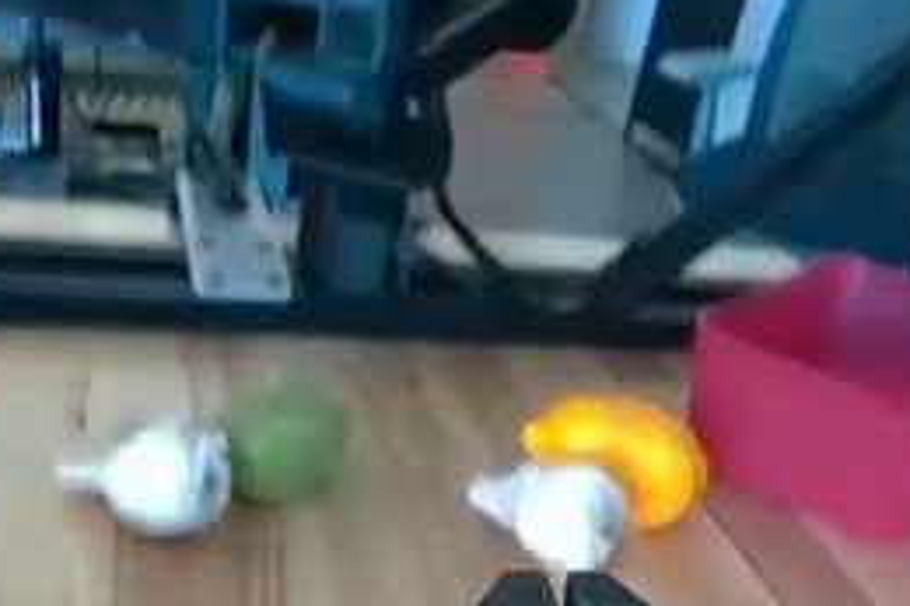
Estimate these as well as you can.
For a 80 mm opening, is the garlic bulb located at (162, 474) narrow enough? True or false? True.
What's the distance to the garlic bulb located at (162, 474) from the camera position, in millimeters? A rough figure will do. 404 mm.
